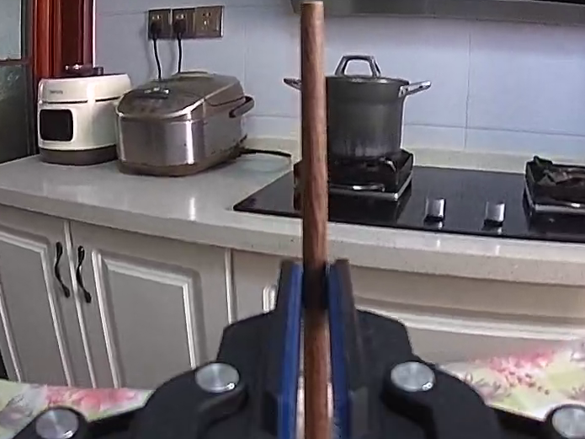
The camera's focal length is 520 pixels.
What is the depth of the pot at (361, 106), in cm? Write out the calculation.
Real span ~ 17.5 cm
Edge pixels: (344, 158), (381, 74)
Span in the image = sqrt((381 - 344)**2 + (158 - 74)**2) = 92 px
Distance = focal length * real span / span in the image = 520 * 17.5 / 92 = 98.9 cm
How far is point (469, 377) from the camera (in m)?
0.560
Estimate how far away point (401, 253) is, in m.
0.749
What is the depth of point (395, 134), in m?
1.026
